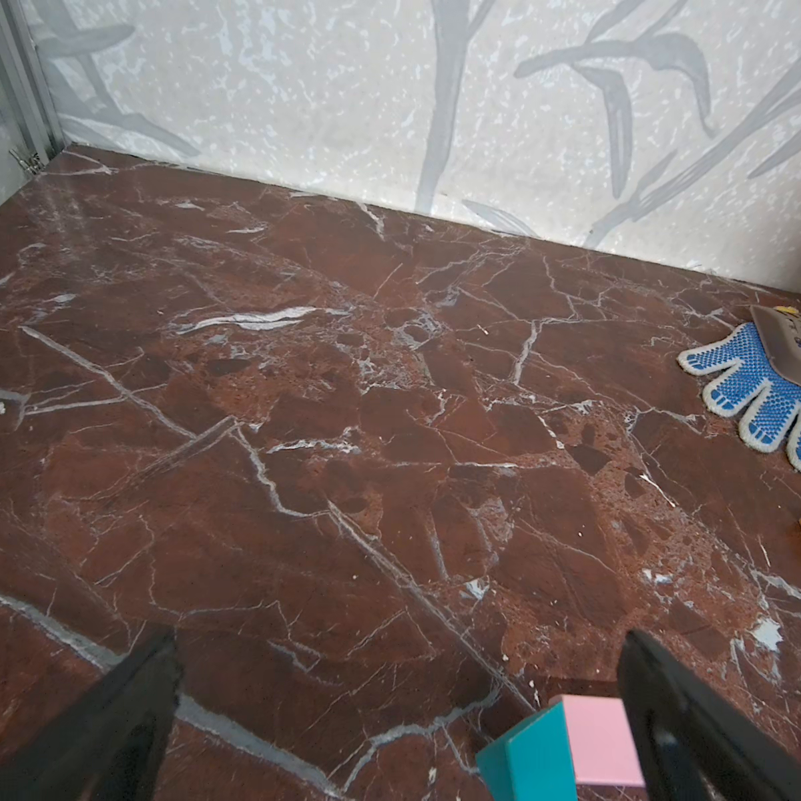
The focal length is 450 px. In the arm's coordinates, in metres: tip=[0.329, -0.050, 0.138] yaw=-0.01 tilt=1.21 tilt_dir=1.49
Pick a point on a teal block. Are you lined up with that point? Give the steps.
Teal block: pixel (527, 759)
Going straight down, the gripper lands at: (339, 748)
Offset right in the picture ≈ 0.070 m
Offset up in the picture ≈ -0.006 m
Picture right, in the arm's axes = (cos(yaw), sin(yaw)) = (cos(-0.01), sin(-0.01)) = (1.000, -0.010)
Picture up, in the arm's axes = (-sin(yaw), cos(yaw)) = (0.010, 1.000)
Move = offset right · picture right + offset up · picture up = 0.070 · (1.000, -0.010) + (-0.006) · (0.010, 1.000) = (0.070, -0.007) m
Goal = tip + move = (0.329, -0.050) + (0.070, -0.007) = (0.399, -0.057) m
Distance to move = √(0.070² + (-0.007)²) = 0.070 m
Lined up (within 0.02 m)? 0.070 ≥ 0.02, so no
